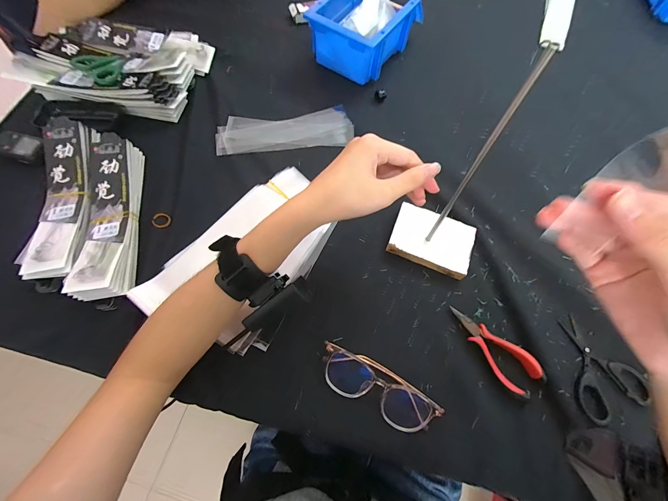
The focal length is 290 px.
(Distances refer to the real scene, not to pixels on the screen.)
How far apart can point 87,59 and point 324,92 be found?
353 millimetres

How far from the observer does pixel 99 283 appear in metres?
0.31

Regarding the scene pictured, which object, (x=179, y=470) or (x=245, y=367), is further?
(x=179, y=470)

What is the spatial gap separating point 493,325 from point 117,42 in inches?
26.83

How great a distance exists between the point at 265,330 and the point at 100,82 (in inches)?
16.73

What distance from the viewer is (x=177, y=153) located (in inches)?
16.28

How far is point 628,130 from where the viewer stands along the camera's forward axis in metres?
0.46

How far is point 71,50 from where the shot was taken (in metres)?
0.44

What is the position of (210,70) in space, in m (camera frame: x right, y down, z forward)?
(-0.203, -0.297, 0.484)

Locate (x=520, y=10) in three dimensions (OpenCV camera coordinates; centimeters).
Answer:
(37.1, -47.6, 58.4)

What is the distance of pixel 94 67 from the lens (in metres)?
0.43

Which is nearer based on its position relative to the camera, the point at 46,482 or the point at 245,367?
the point at 46,482

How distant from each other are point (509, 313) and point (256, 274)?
30.1 cm

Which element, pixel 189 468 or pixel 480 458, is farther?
pixel 189 468

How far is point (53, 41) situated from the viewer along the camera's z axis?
0.43 m

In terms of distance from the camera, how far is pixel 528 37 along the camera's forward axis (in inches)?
21.53

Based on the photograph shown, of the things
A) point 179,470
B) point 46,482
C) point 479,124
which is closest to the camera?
point 46,482

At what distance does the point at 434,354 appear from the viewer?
0.34 meters

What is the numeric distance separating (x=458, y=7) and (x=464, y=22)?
47 millimetres

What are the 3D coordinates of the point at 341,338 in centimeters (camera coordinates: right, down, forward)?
(0.9, 10.2, 34.0)

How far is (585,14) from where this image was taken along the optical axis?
57.7 centimetres

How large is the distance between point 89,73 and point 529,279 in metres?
0.67

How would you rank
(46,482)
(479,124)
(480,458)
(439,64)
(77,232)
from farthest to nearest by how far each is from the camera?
(439,64), (479,124), (77,232), (480,458), (46,482)
